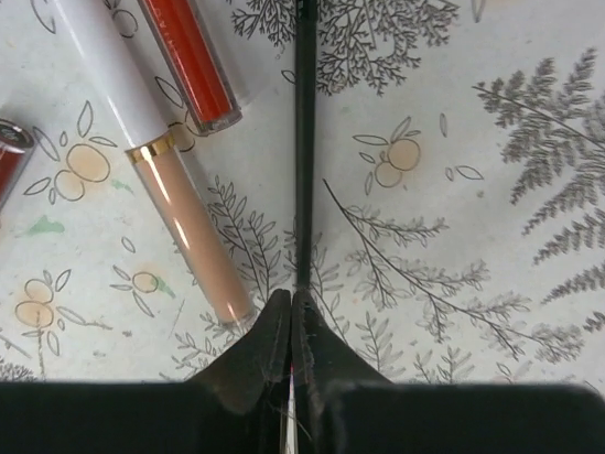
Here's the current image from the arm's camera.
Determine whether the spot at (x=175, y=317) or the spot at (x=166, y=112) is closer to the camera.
The spot at (x=166, y=112)
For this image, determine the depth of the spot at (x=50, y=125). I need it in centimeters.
13.6 cm
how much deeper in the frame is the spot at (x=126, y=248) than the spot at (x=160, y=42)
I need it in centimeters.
3.0 cm
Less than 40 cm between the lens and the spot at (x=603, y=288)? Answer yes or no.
Yes
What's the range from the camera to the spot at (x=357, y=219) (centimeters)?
15.4 cm
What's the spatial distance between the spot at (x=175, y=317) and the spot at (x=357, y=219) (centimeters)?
7.2 cm
